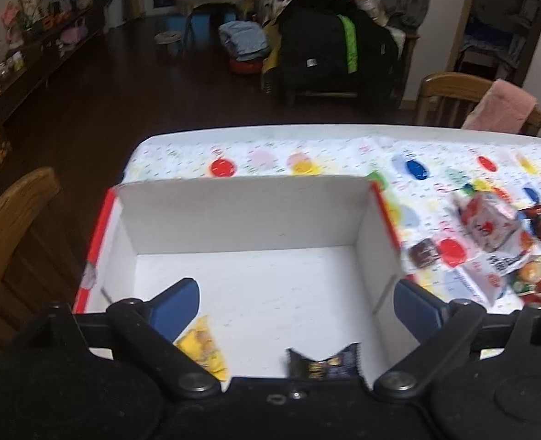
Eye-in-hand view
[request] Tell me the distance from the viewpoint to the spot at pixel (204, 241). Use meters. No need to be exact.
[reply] 0.39 m or so.
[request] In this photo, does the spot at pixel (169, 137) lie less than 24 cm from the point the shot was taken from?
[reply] No.
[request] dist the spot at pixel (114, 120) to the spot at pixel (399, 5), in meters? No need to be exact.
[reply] roughly 1.89 m
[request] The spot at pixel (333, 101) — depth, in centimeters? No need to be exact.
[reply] 205 cm.
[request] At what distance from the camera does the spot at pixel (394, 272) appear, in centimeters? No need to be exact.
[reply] Roughly 29 cm from the viewpoint.
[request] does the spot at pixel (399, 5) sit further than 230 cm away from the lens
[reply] No.
